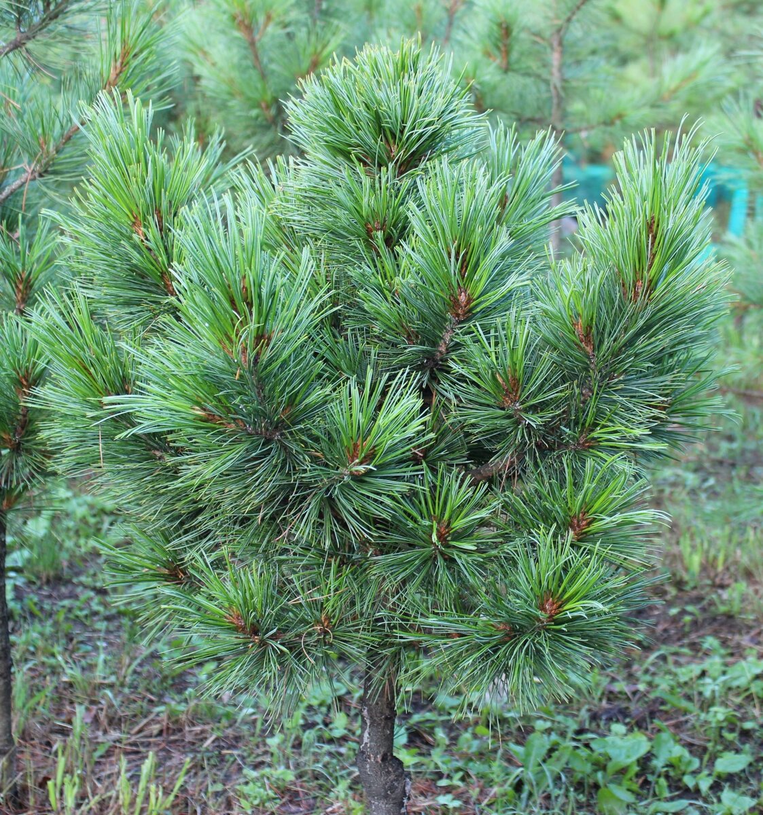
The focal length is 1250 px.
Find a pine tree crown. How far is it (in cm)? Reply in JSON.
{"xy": [383, 384], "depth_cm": 172.3}
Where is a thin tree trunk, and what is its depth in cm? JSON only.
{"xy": [557, 125], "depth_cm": 310.8}
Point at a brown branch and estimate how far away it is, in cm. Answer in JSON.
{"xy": [254, 39], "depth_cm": 270.9}
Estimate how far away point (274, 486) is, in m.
1.71
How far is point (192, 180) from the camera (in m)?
1.81
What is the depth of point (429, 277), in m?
1.68
